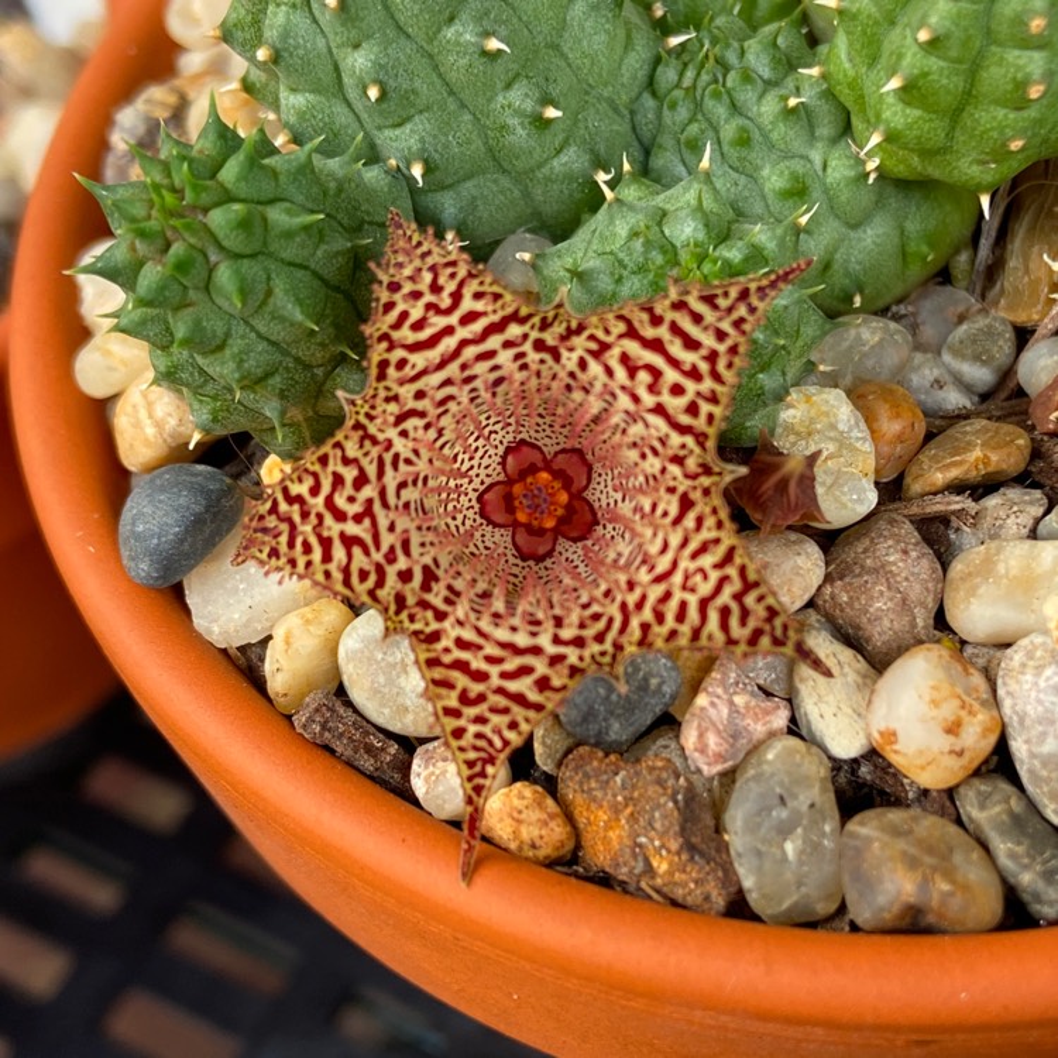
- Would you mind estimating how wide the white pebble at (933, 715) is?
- 1.2 centimetres.
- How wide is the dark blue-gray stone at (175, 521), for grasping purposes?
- 0.9 centimetres.
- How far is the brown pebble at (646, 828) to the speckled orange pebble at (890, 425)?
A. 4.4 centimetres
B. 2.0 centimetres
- A
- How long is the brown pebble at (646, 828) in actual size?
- 1.8 centimetres.
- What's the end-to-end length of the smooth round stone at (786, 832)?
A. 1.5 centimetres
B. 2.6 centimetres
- A
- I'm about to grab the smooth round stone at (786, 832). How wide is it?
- 0.9 centimetres.
